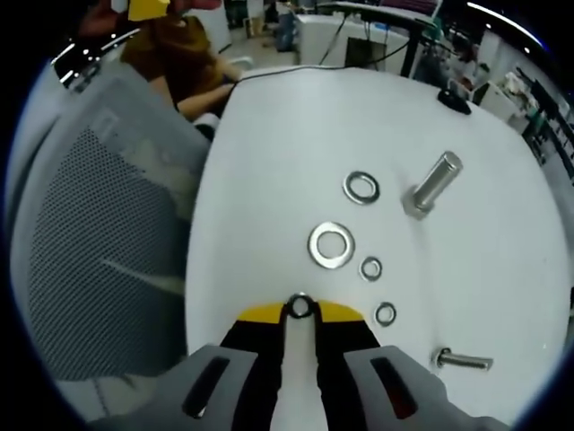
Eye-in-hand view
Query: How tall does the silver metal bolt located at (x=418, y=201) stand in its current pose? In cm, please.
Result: 6.6 centimetres
